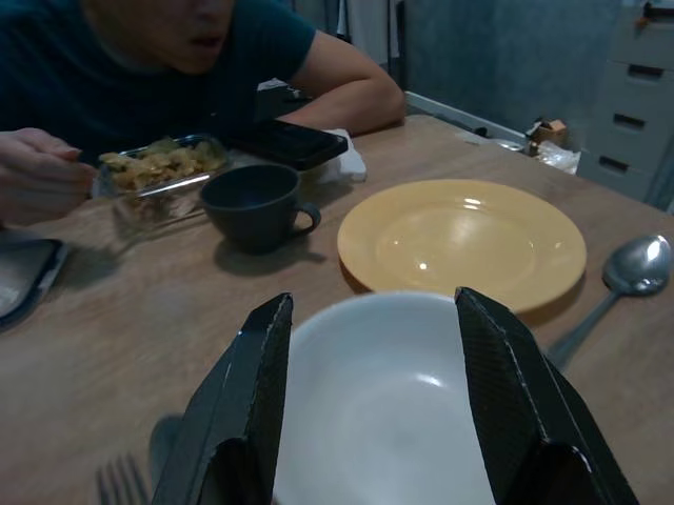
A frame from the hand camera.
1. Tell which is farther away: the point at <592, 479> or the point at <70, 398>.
point at <70, 398>
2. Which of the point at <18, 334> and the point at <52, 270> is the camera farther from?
point at <52, 270>
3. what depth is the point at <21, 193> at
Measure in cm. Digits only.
36
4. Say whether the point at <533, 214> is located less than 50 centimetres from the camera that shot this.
Yes
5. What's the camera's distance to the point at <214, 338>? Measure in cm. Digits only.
33
